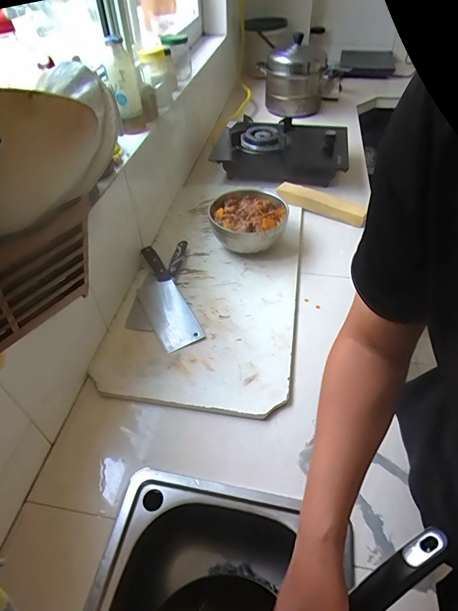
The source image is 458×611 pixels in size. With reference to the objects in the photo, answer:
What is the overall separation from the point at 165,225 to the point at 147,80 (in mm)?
374

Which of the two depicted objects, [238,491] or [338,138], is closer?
[238,491]

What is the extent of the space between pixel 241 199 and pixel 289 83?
962 millimetres

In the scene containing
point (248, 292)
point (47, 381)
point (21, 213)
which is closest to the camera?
point (21, 213)

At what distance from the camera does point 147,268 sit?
927 mm

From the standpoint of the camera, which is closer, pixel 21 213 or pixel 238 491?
pixel 21 213

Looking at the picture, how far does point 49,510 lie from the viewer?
56.7 centimetres

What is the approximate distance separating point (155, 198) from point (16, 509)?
819 millimetres

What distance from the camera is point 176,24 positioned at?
1.433 m

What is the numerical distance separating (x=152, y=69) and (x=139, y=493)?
989 mm

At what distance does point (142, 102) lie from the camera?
0.916 meters

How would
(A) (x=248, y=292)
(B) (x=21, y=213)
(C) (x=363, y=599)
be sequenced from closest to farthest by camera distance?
(B) (x=21, y=213)
(C) (x=363, y=599)
(A) (x=248, y=292)

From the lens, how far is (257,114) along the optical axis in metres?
1.764

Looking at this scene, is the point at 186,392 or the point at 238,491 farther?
the point at 186,392

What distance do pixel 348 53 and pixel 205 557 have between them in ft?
8.329

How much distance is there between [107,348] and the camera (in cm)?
76.6

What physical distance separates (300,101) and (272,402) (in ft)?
4.823

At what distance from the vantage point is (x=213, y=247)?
3.263 ft

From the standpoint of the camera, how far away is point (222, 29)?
5.360 feet

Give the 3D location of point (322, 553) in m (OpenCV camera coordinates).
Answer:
(0.089, 0.238, 0.359)

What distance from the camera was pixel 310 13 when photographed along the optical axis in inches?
78.81

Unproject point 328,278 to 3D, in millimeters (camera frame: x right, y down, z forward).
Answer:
(241, -65, 902)

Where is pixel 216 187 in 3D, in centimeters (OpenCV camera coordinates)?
(-4.0, -38.5, 122.1)
